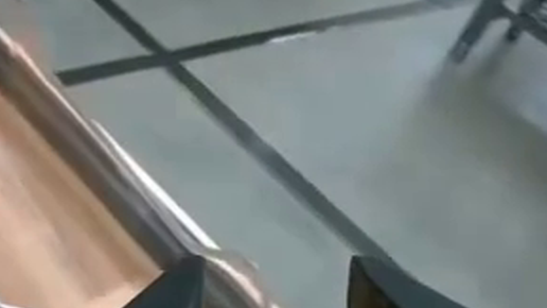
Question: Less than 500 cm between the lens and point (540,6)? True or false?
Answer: true

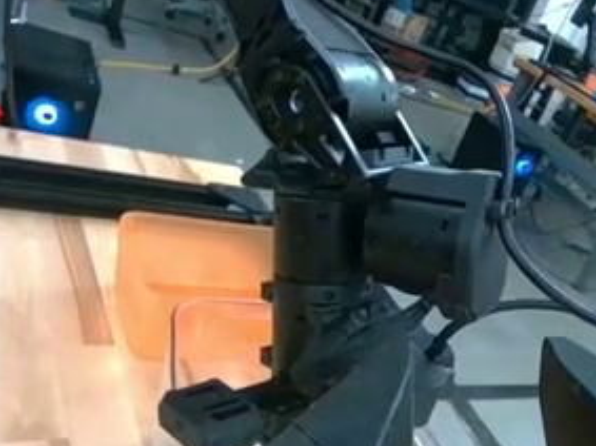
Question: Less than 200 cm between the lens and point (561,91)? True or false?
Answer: false

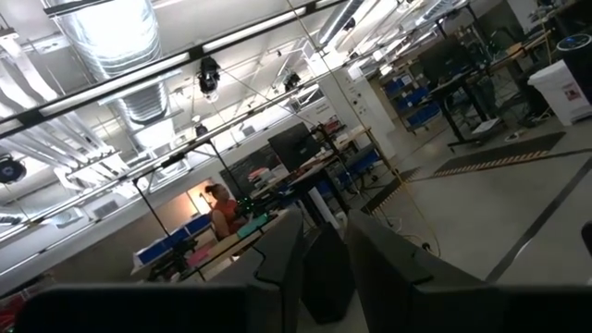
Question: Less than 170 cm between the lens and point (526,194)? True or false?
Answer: false

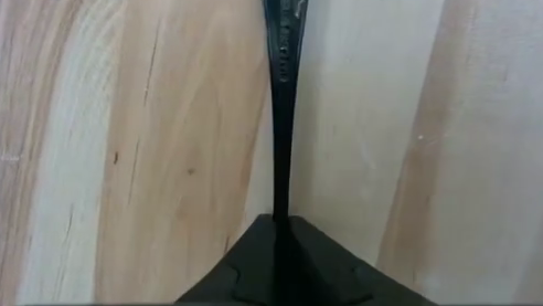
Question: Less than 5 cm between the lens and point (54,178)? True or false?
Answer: false

